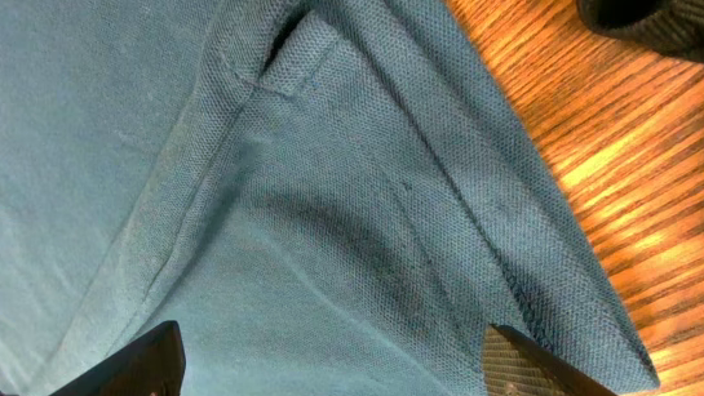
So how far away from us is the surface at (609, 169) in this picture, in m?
Looks like 0.109 m.
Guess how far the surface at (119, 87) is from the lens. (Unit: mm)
About 159 mm from the camera.
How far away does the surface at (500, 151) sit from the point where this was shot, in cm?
The depth is 11.4 cm.
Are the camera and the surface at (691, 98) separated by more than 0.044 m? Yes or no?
yes
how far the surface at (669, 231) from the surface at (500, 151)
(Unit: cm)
About 4.8 cm, straight-line.
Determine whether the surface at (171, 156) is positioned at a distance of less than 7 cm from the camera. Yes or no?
no
